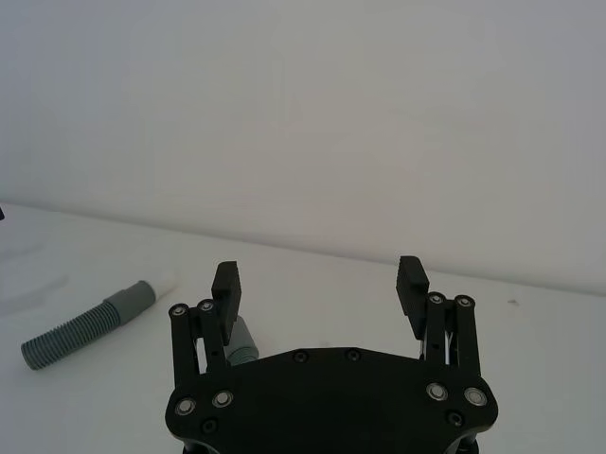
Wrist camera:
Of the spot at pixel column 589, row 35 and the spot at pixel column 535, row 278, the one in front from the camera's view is the spot at pixel column 589, row 35.
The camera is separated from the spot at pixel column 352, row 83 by 37 centimeters.
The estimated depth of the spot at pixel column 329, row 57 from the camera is 37 centimeters.
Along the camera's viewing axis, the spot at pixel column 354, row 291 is 37 centimeters out.
